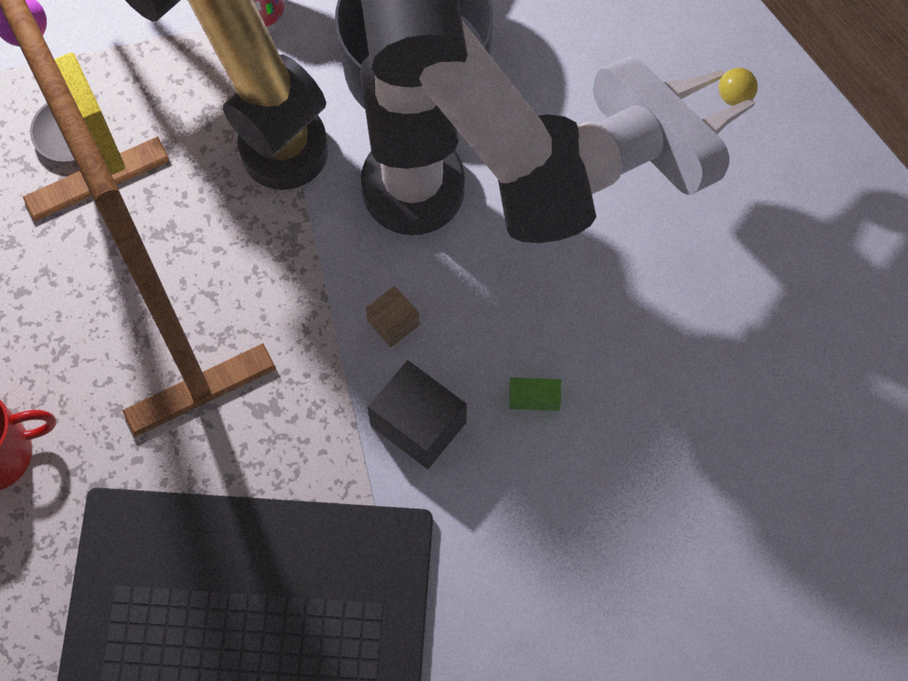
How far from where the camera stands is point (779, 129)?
1.689 metres

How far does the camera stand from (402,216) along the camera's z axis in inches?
63.48

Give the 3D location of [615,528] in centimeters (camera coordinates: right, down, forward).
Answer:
(16.2, 18.9, 152.6)

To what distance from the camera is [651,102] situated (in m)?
1.483

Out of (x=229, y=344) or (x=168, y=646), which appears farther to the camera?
(x=229, y=344)

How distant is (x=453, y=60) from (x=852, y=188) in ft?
1.803

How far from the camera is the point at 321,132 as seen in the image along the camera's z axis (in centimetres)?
164.7

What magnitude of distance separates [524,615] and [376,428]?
241 mm

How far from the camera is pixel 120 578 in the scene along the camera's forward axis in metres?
1.495

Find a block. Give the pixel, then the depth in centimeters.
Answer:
(535, 393), 155.1 centimeters

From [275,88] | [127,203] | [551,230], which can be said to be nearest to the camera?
[551,230]

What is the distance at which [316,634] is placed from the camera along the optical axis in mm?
1474

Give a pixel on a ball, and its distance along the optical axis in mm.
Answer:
(738,86), 1534 mm

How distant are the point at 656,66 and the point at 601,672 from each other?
681 millimetres

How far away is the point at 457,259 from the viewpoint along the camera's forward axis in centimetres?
163.3

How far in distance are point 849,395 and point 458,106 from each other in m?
0.530

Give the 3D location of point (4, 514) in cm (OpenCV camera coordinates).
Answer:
(-45.3, 17.6, 153.1)

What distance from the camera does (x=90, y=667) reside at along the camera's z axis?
1.464 metres
